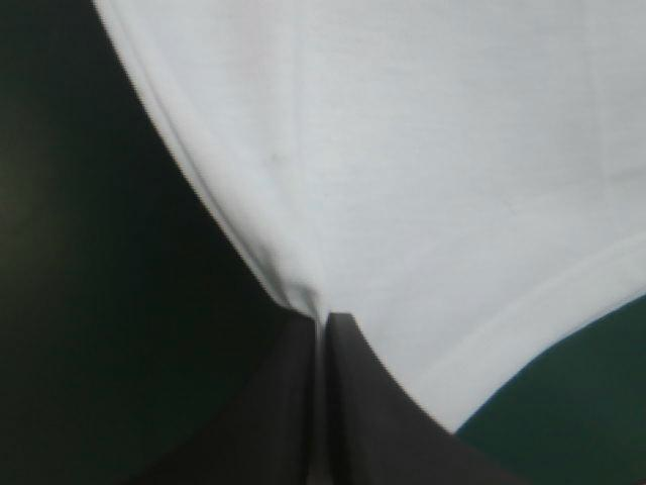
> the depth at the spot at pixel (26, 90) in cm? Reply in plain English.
The distance from the camera to the spot at pixel (26, 90) is 14.3 cm.
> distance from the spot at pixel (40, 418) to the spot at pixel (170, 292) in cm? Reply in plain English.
The estimated distance from the spot at pixel (170, 292) to the spot at pixel (40, 418) is 5.7 cm.
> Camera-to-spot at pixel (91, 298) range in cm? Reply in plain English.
The depth of the spot at pixel (91, 298) is 15.9 cm.
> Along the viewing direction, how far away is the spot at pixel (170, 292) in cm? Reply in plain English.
In this image, the depth of the spot at pixel (170, 292) is roughly 16.4 cm.
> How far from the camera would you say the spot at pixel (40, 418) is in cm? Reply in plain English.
The range from the camera to the spot at pixel (40, 418) is 16.2 cm.
